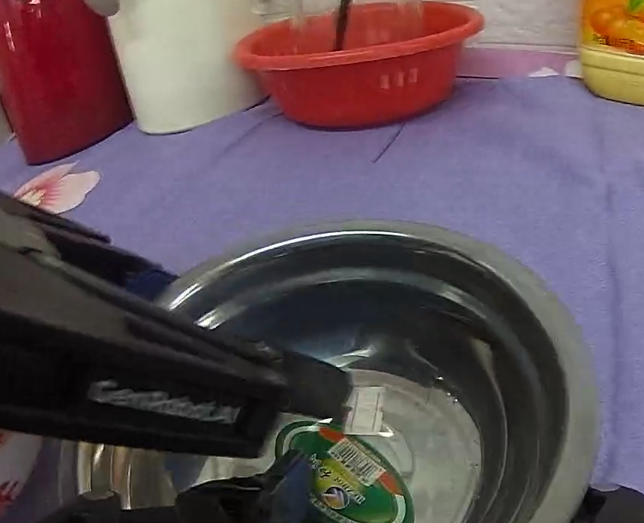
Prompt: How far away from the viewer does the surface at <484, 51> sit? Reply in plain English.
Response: The surface at <484, 51> appears at a camera distance of 46.4cm.

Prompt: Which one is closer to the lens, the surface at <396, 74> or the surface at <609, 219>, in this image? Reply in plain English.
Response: Comparing the surface at <396, 74> and the surface at <609, 219>, the smaller distance from the camera belongs to the surface at <609, 219>.

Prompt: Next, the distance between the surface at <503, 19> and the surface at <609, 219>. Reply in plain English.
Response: In the real scene, the surface at <503, 19> and the surface at <609, 219> are separated by 28.9cm, point to point.

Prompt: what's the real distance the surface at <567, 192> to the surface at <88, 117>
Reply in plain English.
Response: The real-world distance between the surface at <567, 192> and the surface at <88, 117> is approximately 42.8cm.

